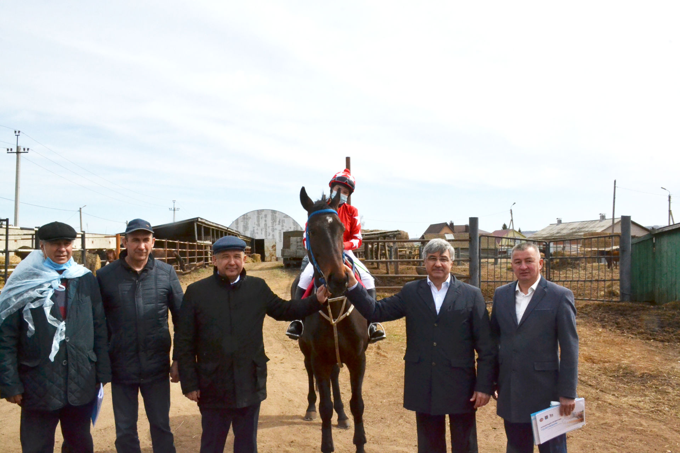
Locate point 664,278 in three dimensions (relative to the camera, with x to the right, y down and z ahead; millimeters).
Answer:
(7125, 1145, 9414)

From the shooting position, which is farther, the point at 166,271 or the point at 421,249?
the point at 421,249

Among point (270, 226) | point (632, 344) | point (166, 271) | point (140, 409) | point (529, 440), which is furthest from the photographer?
point (270, 226)

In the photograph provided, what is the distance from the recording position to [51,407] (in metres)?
2.54

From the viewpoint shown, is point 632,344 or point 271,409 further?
point 632,344

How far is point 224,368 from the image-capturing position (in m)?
2.67

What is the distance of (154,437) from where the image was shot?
291 cm

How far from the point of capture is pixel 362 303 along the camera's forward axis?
297 cm

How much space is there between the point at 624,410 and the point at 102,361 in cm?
487

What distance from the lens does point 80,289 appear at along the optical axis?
9.02 ft

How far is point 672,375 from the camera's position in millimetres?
5359

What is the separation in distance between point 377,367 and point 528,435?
383 centimetres

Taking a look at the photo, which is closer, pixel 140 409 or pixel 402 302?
pixel 402 302

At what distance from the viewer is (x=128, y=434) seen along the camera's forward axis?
111 inches

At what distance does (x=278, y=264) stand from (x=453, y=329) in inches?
921

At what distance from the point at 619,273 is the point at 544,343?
353 inches

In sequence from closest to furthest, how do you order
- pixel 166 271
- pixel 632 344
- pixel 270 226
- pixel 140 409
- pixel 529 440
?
pixel 529 440
pixel 166 271
pixel 140 409
pixel 632 344
pixel 270 226

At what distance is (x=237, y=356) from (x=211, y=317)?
296 mm

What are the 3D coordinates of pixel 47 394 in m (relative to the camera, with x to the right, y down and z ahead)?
(-1.73, 0.99, 2.54)

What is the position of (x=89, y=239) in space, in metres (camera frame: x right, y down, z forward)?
(-8.07, 0.42, 13.85)

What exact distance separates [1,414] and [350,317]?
3.83 m

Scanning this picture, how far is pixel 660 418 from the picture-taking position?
4184mm

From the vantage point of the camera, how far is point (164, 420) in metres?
2.93
